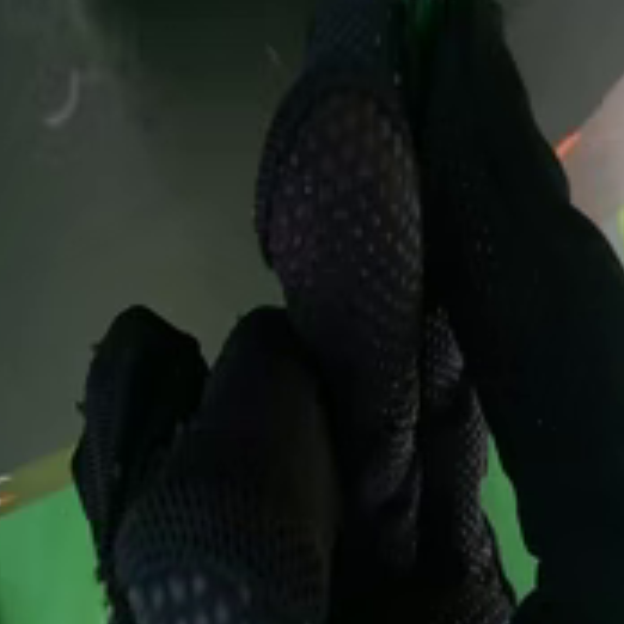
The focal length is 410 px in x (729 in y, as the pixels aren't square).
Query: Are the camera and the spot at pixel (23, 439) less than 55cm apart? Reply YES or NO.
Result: YES
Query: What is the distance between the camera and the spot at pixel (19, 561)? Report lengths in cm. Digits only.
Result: 117.9
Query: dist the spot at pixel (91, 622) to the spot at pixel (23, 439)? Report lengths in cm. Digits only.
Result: 111.4
